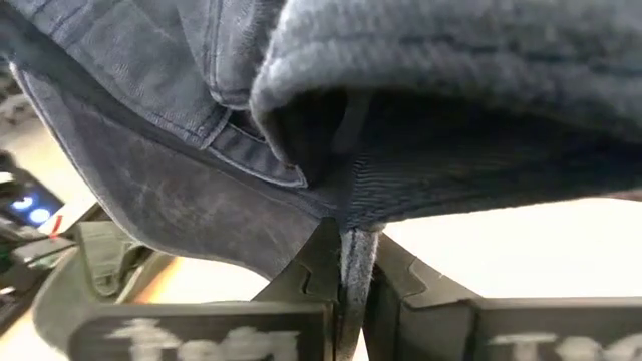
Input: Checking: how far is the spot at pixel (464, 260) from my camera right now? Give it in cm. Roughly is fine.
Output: Roughly 40 cm
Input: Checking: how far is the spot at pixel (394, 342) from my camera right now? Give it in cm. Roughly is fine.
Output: Roughly 6 cm
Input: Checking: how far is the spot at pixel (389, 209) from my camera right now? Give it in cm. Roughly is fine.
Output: Roughly 7 cm
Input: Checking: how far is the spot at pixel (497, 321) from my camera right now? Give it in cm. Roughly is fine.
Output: Roughly 3 cm
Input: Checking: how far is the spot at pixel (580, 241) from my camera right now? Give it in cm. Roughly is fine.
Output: Roughly 38 cm
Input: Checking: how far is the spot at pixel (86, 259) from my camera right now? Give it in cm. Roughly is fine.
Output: Roughly 50 cm
